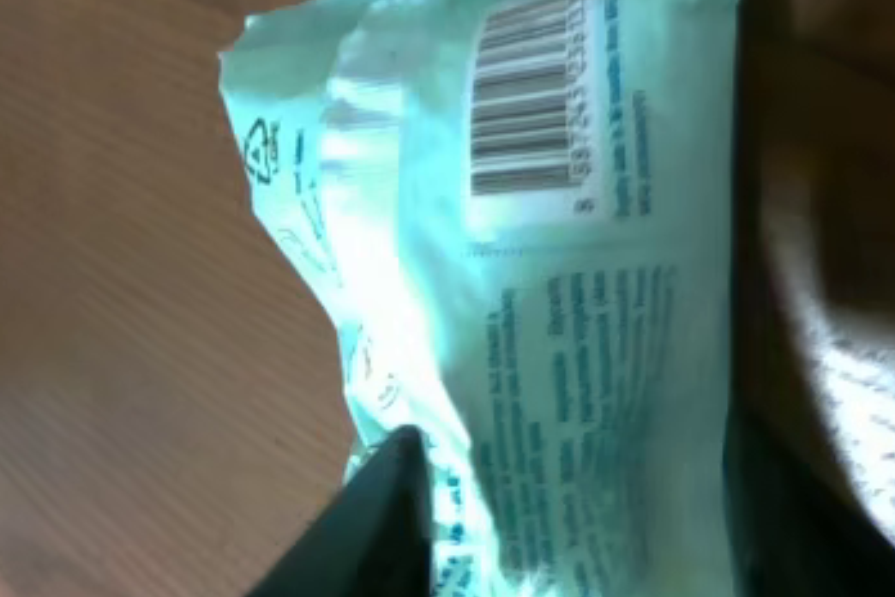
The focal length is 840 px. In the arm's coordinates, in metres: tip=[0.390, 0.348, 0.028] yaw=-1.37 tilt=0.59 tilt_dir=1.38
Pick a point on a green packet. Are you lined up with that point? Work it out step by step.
Green packet: at (479, 106)
Going straight down, the gripper lands at: (553, 488)
Gap right in the image ≈ -0.011 m
Gap up in the image ≈ 0.043 m
Image right, in the arm's axes = (cos(yaw), sin(yaw)) = (cos(-1.37), sin(-1.37)) = (0.199, -0.980)
Image up, in the arm's axes = (-sin(yaw), cos(yaw)) = (0.980, 0.199)
Move = gap right * image right + gap up * image up = -0.011 * (0.199, -0.980) + 0.043 * (0.980, 0.199) = (0.040, 0.019) m
Target = tip + move = (0.390, 0.348) + (0.040, 0.019) = (0.430, 0.367) m
Length of the move = sqrt(0.040^2 + 0.019^2) = 0.044 m
Lined up (within 0.02 m)? 0.044 >= 0.02, so no
